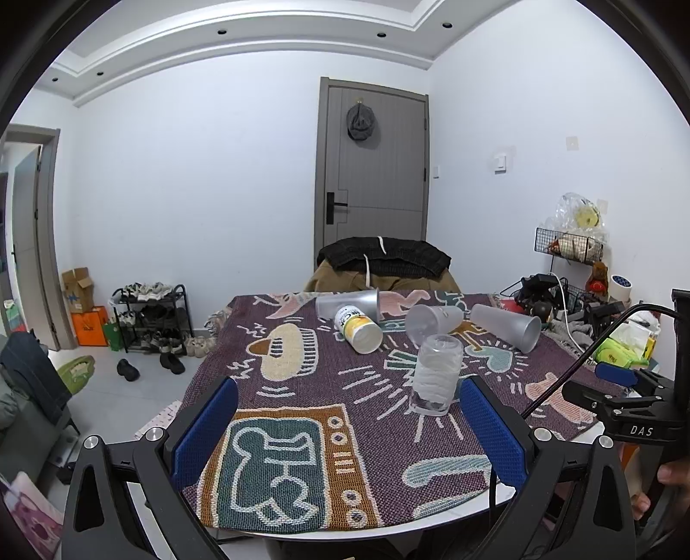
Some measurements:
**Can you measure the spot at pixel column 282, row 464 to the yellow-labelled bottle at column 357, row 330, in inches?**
The distance is about 10.9 inches.

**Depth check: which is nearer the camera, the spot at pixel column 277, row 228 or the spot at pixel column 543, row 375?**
The spot at pixel column 543, row 375 is closer to the camera.

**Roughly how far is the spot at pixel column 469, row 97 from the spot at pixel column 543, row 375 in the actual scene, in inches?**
Somewhere around 66.1 inches.

